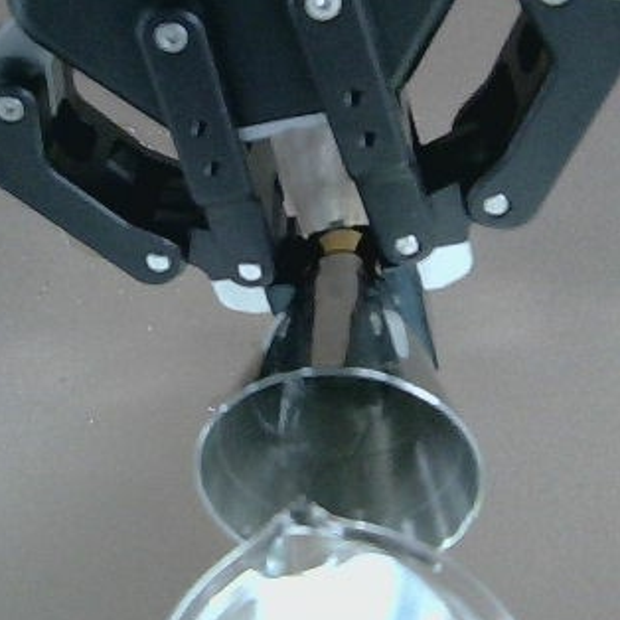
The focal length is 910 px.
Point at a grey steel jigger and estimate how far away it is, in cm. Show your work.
Position in the image: (342, 455)
Opposite edges: (261, 364), (479, 500)
Size in pixels = √((479 − 261)² + (500 − 364)²) = 257 px
Physical size ≈ 3.9 cm
Distance from the camera = focal length × physical size / size in pixels = 910 × 3.9 / 257 = 13.8 cm
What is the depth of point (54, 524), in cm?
34.1
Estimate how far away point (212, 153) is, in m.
0.147
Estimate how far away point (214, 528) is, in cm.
33.3
